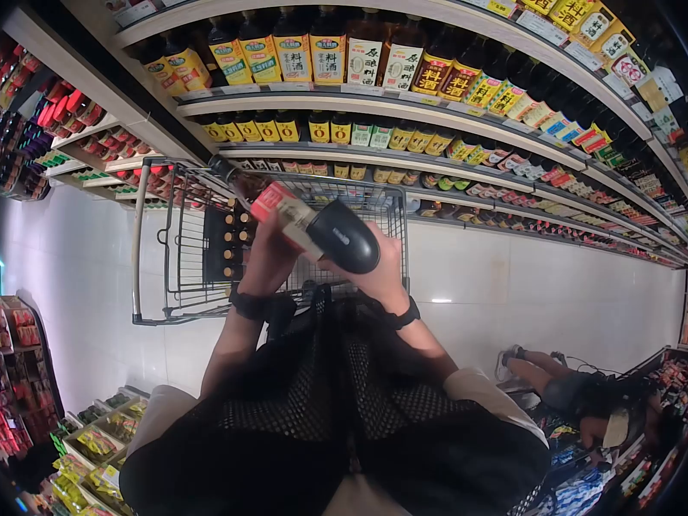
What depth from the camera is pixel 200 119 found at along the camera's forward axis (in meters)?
0.64

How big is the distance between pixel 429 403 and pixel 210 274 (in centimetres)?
80.9

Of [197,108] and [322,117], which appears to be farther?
[322,117]

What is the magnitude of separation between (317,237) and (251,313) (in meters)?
0.16

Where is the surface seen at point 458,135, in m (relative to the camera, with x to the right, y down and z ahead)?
(0.345, -0.366, 0.680)

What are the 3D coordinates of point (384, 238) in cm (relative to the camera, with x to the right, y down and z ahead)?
(5.5, -2.6, 36.5)

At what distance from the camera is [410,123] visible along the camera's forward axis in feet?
2.12

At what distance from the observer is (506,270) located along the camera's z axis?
1.68 metres

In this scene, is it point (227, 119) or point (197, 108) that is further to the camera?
point (227, 119)

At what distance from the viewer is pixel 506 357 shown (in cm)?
152.8

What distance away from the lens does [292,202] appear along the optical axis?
15.00 inches

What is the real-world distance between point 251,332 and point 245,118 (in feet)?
1.95

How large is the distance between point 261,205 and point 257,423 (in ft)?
0.94

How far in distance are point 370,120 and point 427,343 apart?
58.5 centimetres

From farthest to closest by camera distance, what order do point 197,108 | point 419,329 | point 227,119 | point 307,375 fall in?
1. point 227,119
2. point 197,108
3. point 419,329
4. point 307,375

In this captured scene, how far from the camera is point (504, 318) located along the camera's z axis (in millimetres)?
1707

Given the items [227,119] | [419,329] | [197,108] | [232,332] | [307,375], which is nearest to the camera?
[307,375]

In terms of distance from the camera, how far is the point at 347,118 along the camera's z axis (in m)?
0.66

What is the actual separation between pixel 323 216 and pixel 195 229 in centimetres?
65.0

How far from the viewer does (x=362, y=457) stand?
17.7 centimetres

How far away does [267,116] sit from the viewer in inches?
25.37

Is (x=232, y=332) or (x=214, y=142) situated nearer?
(x=232, y=332)

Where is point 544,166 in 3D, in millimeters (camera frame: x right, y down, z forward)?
(719, -319, 700)
